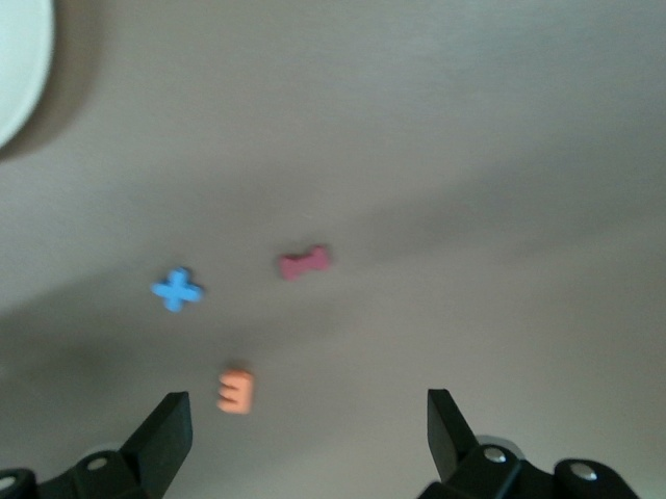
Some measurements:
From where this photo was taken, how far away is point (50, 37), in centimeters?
23.1 cm.
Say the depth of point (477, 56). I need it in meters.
0.249 m.
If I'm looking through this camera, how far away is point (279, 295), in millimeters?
290 mm.
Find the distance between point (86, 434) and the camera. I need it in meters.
0.317 m.
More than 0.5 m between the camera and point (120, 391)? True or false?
False.
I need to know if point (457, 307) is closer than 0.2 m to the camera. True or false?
False.
